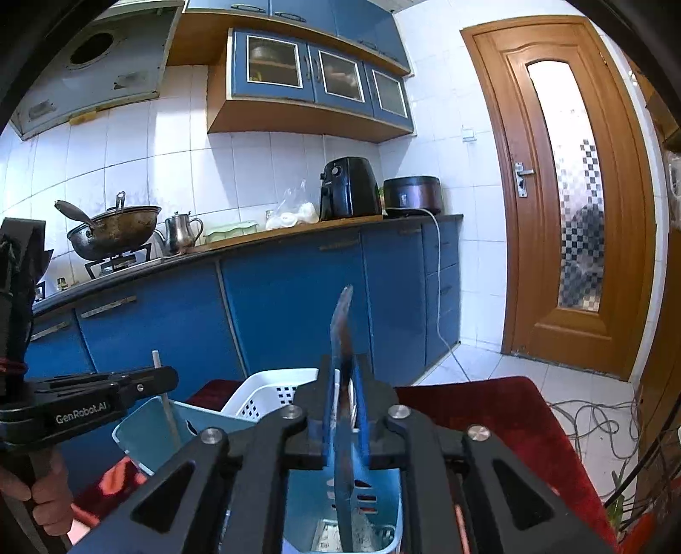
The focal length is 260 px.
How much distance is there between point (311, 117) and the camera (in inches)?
39.07

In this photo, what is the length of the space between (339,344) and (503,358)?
1.51 m

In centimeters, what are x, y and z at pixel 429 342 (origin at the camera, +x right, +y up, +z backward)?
(44.7, -23.8, -125.6)

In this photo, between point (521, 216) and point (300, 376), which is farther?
point (521, 216)

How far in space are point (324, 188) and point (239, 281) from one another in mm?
659

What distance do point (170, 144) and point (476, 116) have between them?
1.50 m

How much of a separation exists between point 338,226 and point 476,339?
1169 mm

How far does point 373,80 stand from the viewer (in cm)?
104.5

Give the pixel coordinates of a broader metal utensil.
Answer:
(344, 448)

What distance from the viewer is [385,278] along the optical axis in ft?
3.16

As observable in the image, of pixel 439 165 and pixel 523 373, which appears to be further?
pixel 439 165

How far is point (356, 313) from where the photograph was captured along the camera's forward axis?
0.89 metres

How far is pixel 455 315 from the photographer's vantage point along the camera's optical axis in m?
1.43

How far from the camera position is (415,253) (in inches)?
42.25

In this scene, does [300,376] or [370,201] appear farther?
[370,201]

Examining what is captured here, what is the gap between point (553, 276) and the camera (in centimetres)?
98.4

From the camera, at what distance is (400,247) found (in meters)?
1.00

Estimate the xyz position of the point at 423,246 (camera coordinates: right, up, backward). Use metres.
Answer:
(0.363, 0.216, -1.107)
